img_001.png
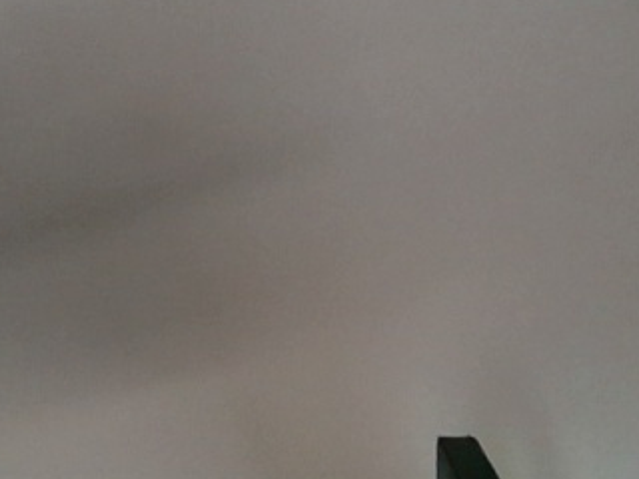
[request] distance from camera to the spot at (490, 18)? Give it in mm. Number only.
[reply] 534
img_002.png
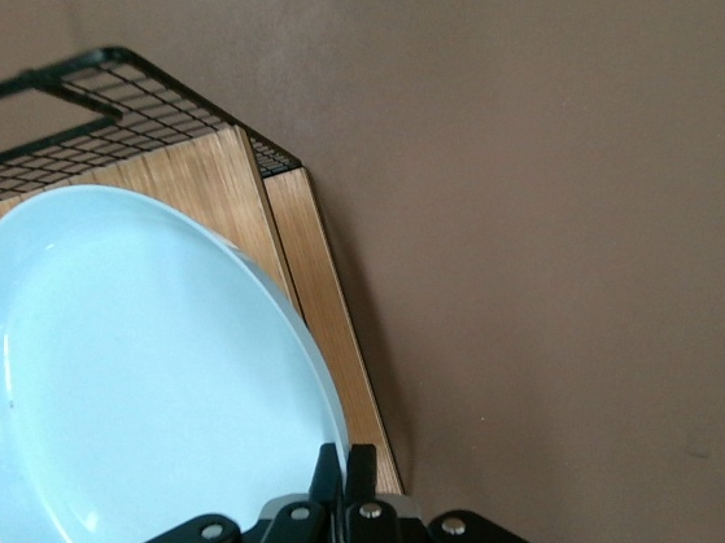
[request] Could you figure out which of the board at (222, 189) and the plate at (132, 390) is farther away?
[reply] board
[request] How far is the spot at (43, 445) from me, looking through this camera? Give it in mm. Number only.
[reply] 216
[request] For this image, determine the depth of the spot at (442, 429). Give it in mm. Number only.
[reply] 401
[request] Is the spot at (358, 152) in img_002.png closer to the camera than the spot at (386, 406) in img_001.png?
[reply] Yes.
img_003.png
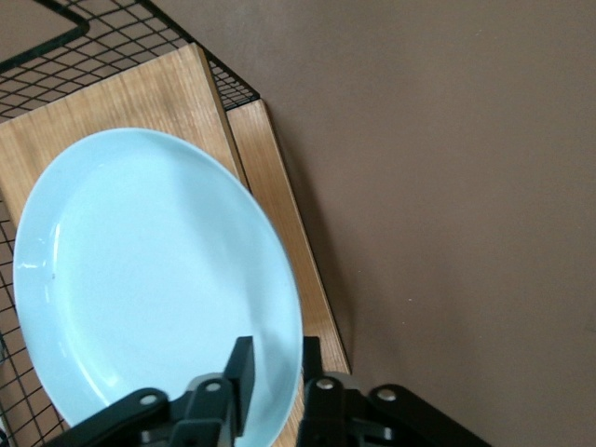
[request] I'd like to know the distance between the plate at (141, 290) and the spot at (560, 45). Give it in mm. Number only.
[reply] 384
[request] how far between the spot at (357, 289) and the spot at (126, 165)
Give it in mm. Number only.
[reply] 251
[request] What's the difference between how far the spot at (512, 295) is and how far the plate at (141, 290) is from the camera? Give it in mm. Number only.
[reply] 142
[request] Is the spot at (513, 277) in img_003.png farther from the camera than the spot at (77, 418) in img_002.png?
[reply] Yes.
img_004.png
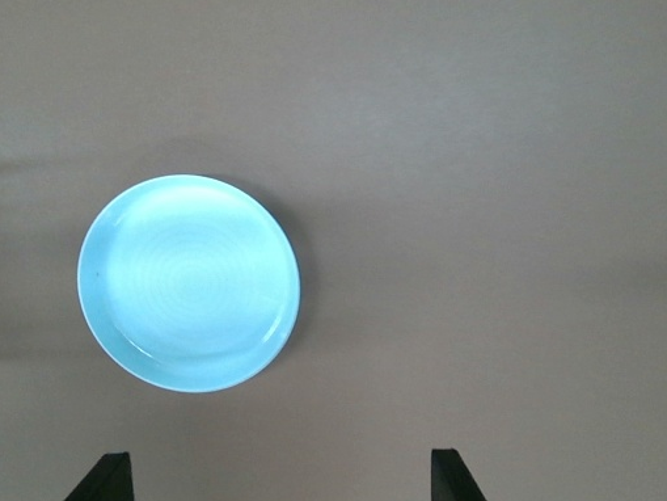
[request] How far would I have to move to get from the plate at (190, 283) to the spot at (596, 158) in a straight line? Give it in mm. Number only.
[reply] 353
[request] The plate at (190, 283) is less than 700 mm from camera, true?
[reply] Yes.
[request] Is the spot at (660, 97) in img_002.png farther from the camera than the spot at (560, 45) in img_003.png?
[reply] Yes.
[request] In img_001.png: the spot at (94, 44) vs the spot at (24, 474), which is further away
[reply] spot at (24, 474)
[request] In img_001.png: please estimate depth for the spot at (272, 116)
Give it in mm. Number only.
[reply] 550
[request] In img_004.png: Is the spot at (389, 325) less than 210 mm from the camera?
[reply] No.
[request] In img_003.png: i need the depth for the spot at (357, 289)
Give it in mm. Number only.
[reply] 364
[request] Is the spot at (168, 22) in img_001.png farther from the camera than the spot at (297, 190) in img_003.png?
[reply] Yes.
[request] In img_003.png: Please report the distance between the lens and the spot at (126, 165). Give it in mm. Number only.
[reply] 185
